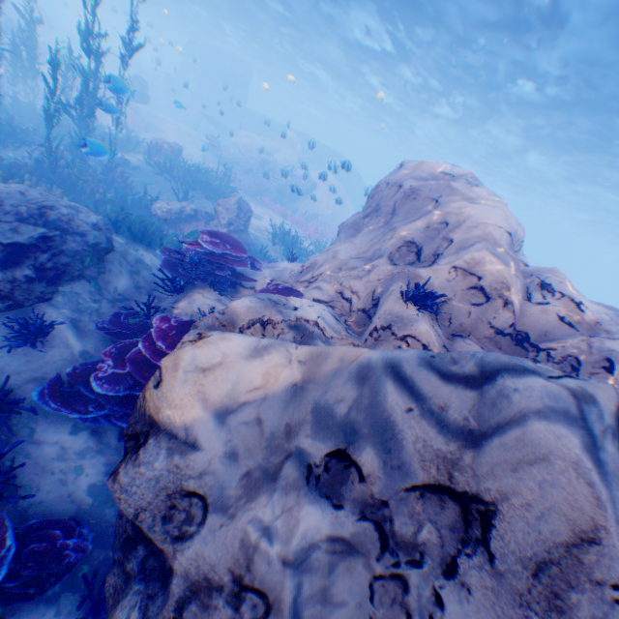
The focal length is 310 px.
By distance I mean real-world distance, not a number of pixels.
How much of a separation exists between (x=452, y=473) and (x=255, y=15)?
3656 cm

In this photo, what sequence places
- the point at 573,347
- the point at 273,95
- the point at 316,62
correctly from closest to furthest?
the point at 573,347 → the point at 316,62 → the point at 273,95

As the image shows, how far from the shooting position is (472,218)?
5.66 meters

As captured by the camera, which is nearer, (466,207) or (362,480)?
(362,480)

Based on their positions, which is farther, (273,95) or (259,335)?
(273,95)

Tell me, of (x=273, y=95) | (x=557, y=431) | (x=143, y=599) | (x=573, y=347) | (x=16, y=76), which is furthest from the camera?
(x=273, y=95)

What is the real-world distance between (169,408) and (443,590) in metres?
2.48

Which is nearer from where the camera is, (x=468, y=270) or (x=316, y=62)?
(x=468, y=270)

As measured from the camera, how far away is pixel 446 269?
508cm

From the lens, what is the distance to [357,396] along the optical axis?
269 centimetres

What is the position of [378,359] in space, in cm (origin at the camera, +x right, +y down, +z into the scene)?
(61, 44, 274)

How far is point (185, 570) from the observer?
2.29m

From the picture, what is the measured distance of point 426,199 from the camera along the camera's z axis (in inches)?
257

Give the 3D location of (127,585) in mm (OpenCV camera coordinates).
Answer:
(-1593, 2413, 2705)

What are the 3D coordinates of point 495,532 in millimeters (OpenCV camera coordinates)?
(1294, 1549, 2150)

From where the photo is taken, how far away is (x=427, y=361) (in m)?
2.66

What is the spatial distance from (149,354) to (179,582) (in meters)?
2.53

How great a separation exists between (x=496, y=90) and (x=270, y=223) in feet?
55.7

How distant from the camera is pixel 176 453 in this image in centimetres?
260

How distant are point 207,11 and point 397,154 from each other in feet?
139

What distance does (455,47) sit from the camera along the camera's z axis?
17109mm

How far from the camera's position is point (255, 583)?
2244mm

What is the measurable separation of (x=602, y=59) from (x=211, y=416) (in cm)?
2003
